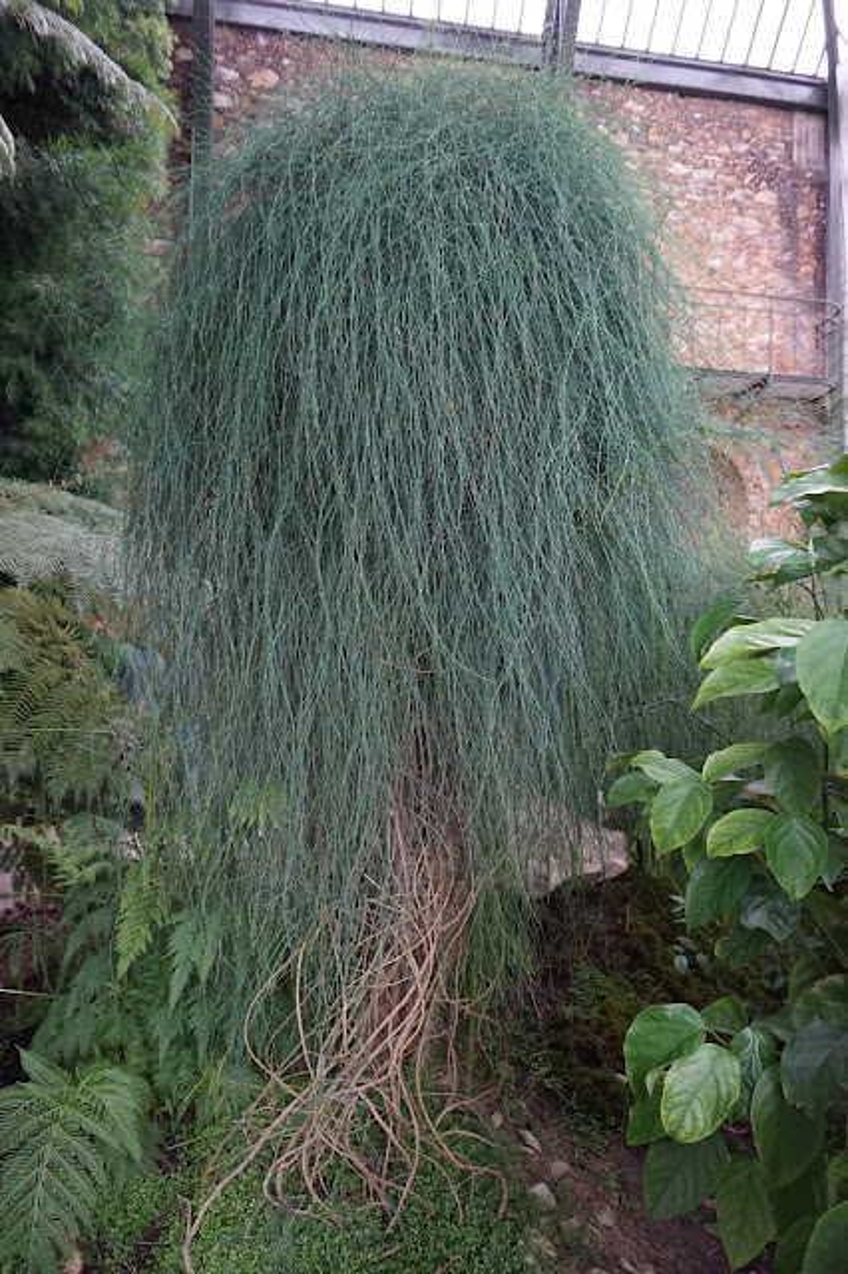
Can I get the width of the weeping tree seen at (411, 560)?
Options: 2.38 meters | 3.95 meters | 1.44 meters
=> 1.44 meters
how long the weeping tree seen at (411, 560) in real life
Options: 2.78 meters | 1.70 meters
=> 2.78 meters
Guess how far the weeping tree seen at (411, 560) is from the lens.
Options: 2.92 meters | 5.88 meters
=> 2.92 meters
